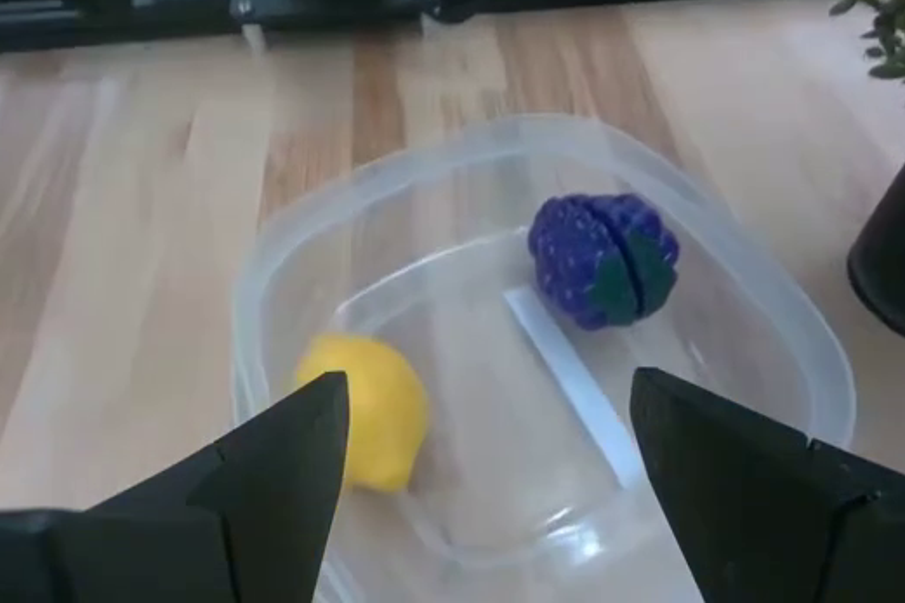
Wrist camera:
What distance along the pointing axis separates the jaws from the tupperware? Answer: ~13.4 cm
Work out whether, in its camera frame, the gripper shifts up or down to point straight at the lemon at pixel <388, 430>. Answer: down
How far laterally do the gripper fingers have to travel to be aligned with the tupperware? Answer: 3.1 cm to the left
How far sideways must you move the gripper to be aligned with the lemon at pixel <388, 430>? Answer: 2.5 cm to the left
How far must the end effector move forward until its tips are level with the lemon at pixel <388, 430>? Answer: ~4.2 cm
